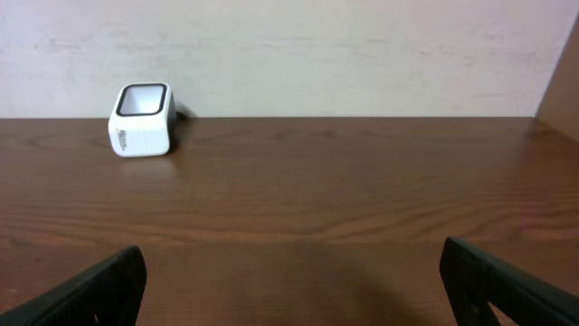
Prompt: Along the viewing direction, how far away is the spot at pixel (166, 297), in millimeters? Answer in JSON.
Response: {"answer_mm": 263}

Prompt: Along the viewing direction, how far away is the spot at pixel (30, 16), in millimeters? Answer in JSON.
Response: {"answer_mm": 511}

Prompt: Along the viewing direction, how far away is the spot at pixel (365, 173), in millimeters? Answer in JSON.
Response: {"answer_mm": 435}

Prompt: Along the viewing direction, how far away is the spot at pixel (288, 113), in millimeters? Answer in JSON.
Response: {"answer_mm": 612}

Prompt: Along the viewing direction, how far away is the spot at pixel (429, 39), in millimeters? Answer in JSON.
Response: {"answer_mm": 543}

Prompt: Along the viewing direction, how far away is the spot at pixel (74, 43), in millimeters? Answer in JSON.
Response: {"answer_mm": 534}

